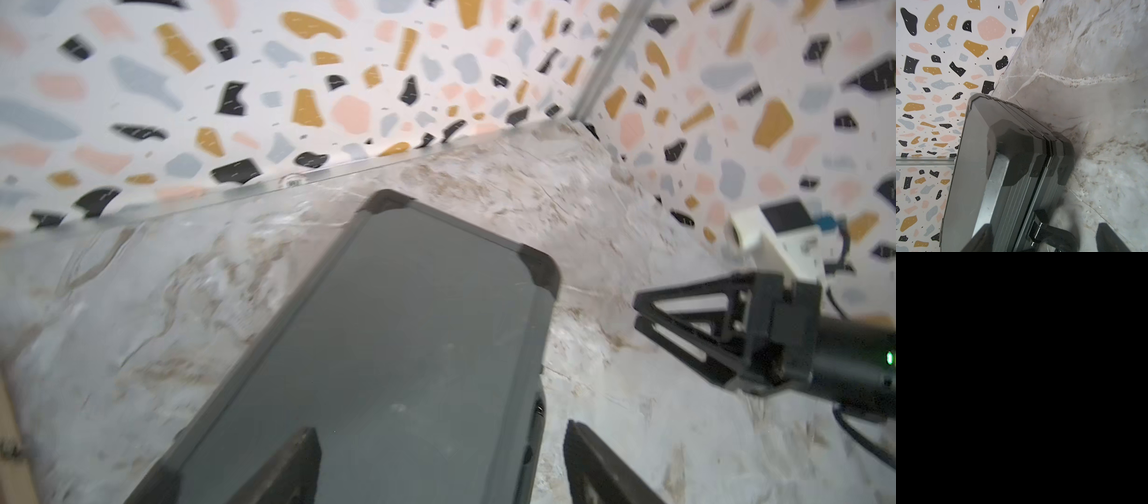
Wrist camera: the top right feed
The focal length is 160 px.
The three-part move needed to put the fingertips on the handle at pixel (x=1057, y=246) is one centimetre right, ten centimetres down and six centimetres forward.
